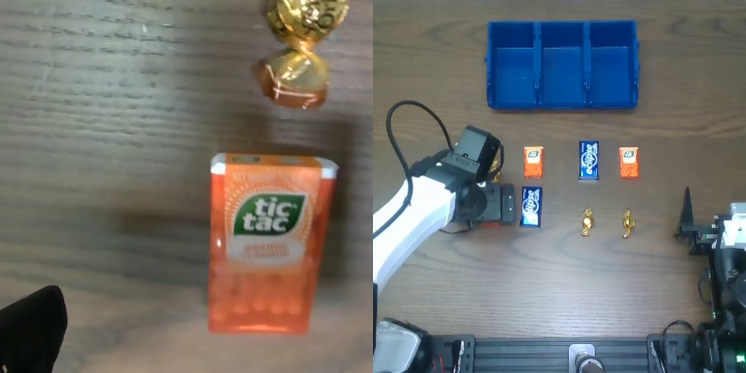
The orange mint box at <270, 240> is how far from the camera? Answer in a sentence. The orange mint box at <270, 240> sits about 102 mm away.
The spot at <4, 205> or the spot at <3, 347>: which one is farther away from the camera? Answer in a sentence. The spot at <4, 205> is further.
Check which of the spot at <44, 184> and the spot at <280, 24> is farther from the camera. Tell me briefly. Looks like the spot at <44, 184>.
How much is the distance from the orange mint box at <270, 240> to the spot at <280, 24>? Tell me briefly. Just about 63 mm.
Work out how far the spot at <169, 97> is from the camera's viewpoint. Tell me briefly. Roughly 107 mm.
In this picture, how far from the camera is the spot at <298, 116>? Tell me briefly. 105 mm.
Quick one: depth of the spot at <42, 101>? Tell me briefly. 111 mm or so.
